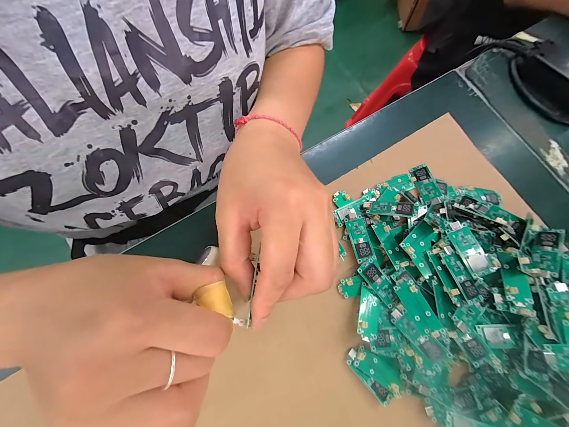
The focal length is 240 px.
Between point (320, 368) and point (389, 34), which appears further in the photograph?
point (389, 34)

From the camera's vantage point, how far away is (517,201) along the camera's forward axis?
29.7cm

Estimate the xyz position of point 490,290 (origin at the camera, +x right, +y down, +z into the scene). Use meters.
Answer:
(0.184, 0.070, 0.217)

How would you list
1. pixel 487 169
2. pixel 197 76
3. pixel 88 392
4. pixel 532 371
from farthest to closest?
1. pixel 487 169
2. pixel 532 371
3. pixel 197 76
4. pixel 88 392

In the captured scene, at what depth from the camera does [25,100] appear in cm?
13.1

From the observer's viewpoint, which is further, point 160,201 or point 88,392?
point 160,201

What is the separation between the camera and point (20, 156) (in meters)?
0.140

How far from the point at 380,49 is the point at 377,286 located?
53.14 inches

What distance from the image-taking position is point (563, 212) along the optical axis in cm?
30.9

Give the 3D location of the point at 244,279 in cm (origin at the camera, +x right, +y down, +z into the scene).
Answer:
(-2.3, 3.9, 14.1)

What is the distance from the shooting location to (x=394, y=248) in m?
0.241

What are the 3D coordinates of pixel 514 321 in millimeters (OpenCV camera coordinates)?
(203, 95, 214)

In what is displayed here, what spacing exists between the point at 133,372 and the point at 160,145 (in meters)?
0.154

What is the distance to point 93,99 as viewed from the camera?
0.142m

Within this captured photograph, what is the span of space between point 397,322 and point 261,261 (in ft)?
0.560

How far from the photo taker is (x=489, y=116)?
0.336 m

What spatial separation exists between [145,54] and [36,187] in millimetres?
111

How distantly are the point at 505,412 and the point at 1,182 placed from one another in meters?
0.414

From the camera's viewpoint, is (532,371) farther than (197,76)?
Yes

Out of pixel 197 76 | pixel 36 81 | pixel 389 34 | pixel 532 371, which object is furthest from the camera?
pixel 389 34

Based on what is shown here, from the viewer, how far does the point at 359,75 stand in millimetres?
1200

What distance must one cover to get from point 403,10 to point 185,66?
1627 millimetres

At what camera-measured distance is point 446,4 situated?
0.616m
